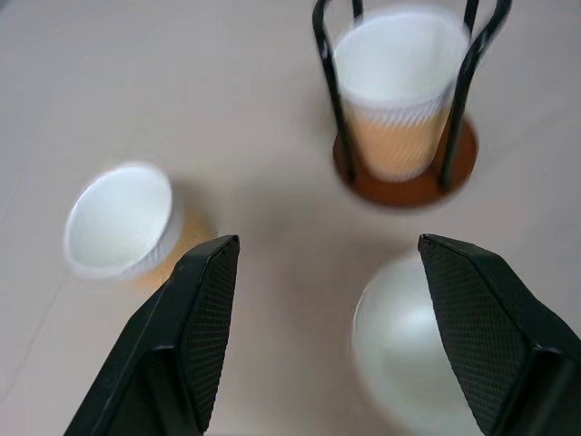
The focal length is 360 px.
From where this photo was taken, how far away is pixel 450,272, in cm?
about 8.6 centimeters
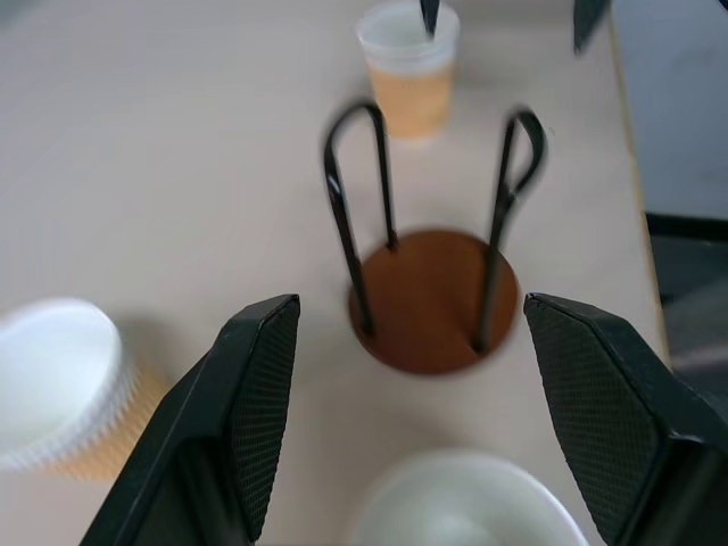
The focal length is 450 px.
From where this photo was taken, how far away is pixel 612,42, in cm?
about 40.2 centimeters
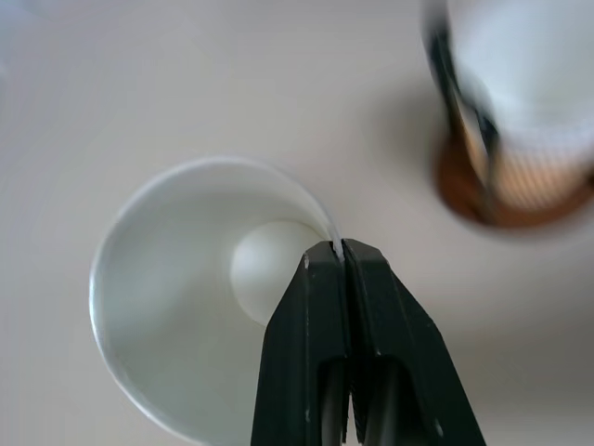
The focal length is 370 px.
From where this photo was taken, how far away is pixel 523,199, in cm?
about 19.6 centimeters
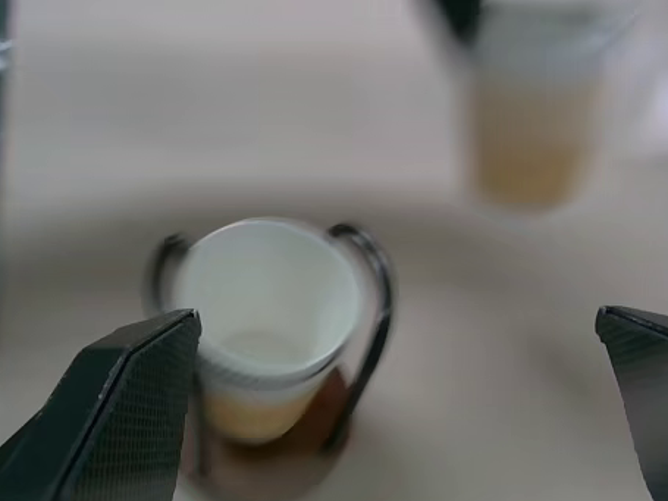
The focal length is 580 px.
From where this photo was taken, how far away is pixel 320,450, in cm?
about 29.4 centimeters
